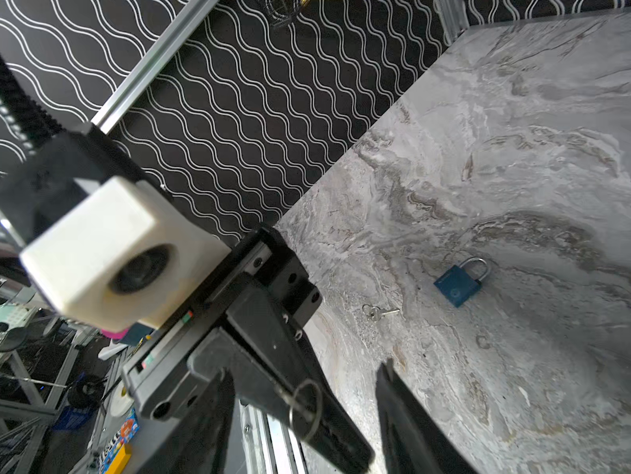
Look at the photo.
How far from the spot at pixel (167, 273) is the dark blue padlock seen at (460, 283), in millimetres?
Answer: Estimated: 322 millimetres.
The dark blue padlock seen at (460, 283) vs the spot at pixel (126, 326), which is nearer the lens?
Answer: It looks like the spot at pixel (126, 326) is nearer.
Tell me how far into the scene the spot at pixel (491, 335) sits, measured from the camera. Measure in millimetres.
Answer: I'd say 287 millimetres.
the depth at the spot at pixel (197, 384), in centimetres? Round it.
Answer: Roughly 12 centimetres.
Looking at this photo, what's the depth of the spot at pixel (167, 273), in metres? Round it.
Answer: The spot at pixel (167, 273) sits about 0.08 metres away.
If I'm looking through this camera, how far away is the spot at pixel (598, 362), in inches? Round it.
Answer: About 9 inches.
